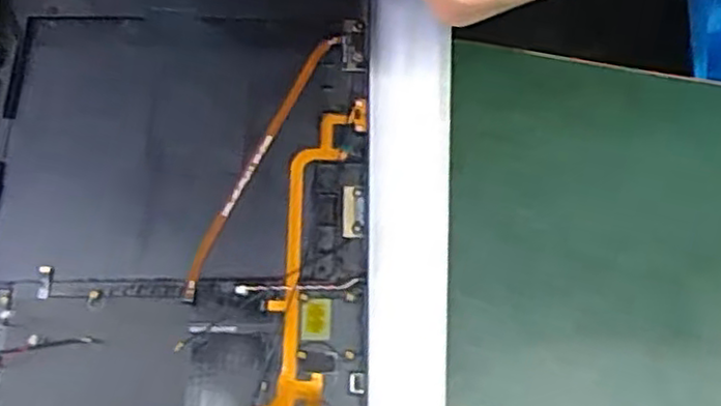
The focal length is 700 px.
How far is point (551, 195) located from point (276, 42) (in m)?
0.131

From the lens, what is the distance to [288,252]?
0.874 feet

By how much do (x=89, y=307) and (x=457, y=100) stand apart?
0.160 meters

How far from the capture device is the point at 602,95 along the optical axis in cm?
29.9

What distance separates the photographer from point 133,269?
0.874 feet

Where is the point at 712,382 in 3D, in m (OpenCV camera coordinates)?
(0.127, 0.065, 0.250)

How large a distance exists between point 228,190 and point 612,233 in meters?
0.151

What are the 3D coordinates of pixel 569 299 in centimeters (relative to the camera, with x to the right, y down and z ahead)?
(7.9, 3.7, 26.3)

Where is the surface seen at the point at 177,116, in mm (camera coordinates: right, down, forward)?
(-73, -35, 286)

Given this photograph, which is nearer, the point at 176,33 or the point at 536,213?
the point at 536,213

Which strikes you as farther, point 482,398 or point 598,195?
point 598,195

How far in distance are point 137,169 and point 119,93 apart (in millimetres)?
35

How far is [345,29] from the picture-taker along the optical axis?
0.296 m

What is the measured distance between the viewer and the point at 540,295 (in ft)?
0.865

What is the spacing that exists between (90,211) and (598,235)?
196 millimetres

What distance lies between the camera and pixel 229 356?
25.5 centimetres

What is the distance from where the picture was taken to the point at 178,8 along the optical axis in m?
0.307

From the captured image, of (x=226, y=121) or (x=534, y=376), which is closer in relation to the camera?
(x=534, y=376)

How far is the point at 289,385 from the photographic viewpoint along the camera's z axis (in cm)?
25.0

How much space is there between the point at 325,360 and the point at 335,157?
0.257 feet

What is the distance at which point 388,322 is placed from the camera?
0.839 feet
